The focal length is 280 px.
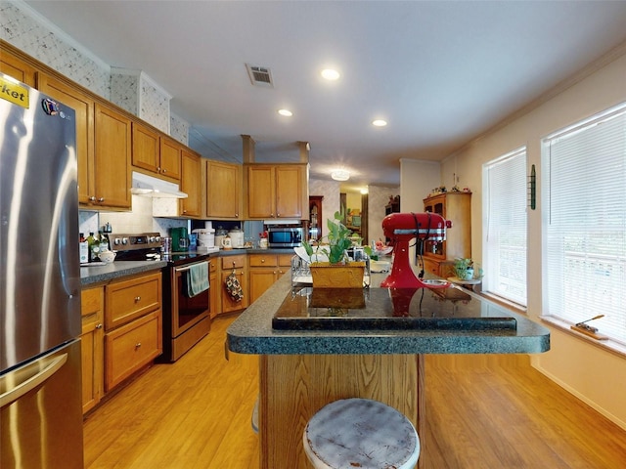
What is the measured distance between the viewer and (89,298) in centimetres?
164

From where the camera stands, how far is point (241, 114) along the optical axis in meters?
3.16

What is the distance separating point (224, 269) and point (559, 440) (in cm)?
331

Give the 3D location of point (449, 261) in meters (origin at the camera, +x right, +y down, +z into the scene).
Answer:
(1.75, 0.35, 3.61)

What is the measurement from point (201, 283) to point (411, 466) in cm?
257

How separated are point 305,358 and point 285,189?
3416 millimetres

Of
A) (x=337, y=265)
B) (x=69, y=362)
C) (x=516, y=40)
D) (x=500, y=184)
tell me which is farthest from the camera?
(x=500, y=184)

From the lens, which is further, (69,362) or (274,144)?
(274,144)

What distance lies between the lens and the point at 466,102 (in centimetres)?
251

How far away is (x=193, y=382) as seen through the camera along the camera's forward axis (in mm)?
2166

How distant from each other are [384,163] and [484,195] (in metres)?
2.06

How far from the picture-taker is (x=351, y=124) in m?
3.23

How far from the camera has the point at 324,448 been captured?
719mm

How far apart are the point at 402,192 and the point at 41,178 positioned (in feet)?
14.5

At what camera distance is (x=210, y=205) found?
12.2ft

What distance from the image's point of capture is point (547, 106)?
228cm

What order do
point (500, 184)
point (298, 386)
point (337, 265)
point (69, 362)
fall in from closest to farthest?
point (298, 386) < point (337, 265) < point (69, 362) < point (500, 184)

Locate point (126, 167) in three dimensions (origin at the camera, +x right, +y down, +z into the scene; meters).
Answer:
(-1.52, -0.55, 2.29)

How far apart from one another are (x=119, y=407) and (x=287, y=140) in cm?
344

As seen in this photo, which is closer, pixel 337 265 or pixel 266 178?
pixel 337 265

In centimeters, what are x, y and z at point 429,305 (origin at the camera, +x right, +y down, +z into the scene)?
(35, 21, 84)

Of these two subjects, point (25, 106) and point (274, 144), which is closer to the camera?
point (25, 106)

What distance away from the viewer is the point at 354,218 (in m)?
8.77
